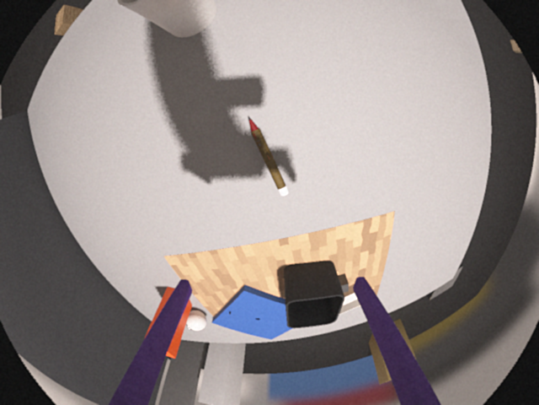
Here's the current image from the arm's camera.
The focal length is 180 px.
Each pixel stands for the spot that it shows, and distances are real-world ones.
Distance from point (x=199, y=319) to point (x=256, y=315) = 0.150 metres
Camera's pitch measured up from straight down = 27 deg
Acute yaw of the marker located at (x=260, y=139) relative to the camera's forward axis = 27 deg
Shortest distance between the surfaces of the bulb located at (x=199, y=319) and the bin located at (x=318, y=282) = 0.231 metres
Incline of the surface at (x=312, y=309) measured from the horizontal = 90 deg
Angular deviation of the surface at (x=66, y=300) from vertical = 0 deg
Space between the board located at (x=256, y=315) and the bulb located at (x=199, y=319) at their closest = 0.017 metres
